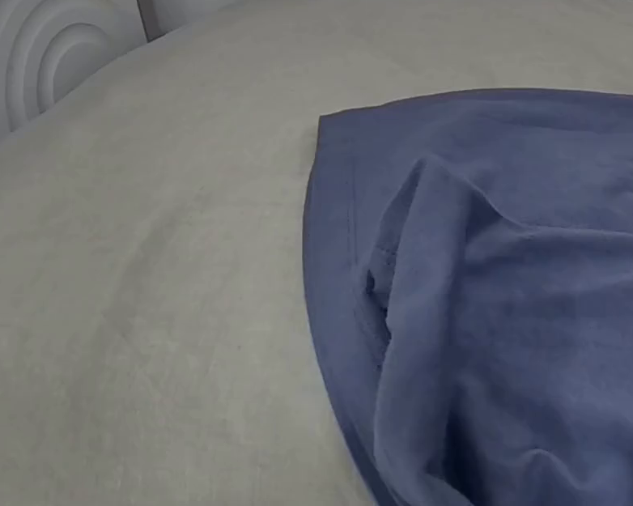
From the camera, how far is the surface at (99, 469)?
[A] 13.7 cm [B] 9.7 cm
[A]
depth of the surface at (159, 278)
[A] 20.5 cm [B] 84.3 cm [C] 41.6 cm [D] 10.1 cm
[A]
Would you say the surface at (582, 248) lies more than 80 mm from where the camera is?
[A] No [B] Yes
[B]
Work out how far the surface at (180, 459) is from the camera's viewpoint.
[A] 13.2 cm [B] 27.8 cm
[A]
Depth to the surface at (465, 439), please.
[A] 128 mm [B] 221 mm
[A]
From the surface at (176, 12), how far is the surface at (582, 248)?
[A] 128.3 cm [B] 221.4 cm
[A]
